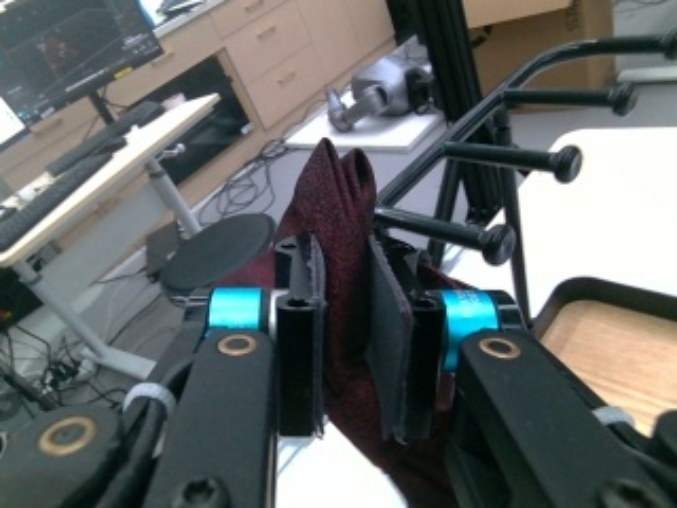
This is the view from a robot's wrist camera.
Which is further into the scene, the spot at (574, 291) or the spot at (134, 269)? The spot at (134, 269).
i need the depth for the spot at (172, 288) 102.6 centimetres.
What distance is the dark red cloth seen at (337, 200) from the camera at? 11.5 centimetres.
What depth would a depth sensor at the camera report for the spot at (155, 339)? 162.3 centimetres.
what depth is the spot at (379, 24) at 318.0 centimetres.
